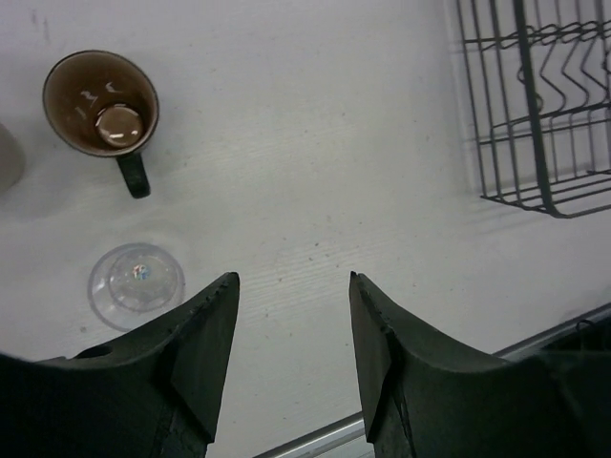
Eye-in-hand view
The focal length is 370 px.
From the jaws, how far left or right is the cup at (100,102)? Tell me briefly. -> 159 mm left.
